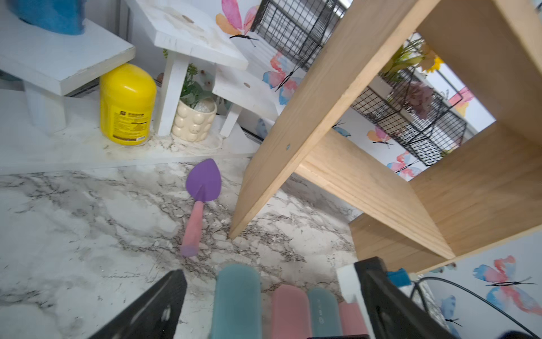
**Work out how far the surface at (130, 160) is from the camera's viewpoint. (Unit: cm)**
34.2 cm

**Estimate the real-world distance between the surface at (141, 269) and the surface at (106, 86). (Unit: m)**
0.254 m

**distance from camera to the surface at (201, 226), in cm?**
35.0 cm

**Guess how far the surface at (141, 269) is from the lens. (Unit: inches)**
10.5 in

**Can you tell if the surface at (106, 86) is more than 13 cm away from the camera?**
Yes

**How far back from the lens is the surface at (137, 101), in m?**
0.299 m

